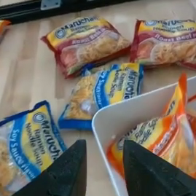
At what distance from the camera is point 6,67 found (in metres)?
0.486

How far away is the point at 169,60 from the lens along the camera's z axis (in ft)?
1.306

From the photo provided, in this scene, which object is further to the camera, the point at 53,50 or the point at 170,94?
the point at 53,50

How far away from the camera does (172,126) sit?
23.6 cm

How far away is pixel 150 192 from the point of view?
7.3 cm

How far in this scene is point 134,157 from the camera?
0.087 metres

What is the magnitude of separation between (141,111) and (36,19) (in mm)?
426

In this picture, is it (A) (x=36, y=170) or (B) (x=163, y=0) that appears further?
(B) (x=163, y=0)

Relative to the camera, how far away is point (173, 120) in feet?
0.779

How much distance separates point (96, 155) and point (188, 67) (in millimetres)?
219

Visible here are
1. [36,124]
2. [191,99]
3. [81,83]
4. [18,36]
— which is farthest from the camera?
[18,36]

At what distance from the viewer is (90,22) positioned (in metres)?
0.475

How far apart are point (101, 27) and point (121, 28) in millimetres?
69

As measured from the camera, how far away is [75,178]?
0.068m

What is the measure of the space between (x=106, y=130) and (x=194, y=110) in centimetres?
10.7

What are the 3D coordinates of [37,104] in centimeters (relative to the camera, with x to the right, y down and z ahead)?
(-9.5, 1.0, 36.4)

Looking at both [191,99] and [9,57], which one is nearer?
[191,99]

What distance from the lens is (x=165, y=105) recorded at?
29.3 centimetres

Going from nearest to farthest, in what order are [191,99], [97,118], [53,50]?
[97,118]
[191,99]
[53,50]

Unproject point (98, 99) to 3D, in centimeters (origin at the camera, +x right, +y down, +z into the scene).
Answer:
(0.1, 0.2, 34.1)

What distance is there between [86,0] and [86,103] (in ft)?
1.125

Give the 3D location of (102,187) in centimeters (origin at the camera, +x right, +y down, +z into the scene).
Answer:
(0.5, 11.3, 29.6)

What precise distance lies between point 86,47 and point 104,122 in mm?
197
